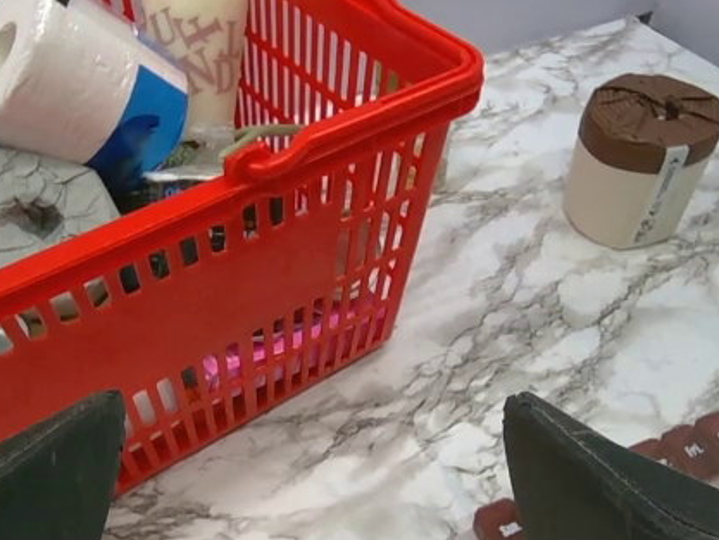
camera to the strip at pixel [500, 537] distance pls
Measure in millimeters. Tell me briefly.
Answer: Roughly 402 mm.
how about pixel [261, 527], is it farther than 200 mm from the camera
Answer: yes
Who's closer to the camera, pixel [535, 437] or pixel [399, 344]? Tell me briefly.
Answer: Going with pixel [535, 437].
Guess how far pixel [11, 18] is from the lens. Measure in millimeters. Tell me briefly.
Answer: Approximately 406 mm.
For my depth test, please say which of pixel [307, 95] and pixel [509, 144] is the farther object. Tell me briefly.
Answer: pixel [509, 144]
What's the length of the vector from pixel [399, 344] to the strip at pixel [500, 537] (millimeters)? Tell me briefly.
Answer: About 180 mm apart.
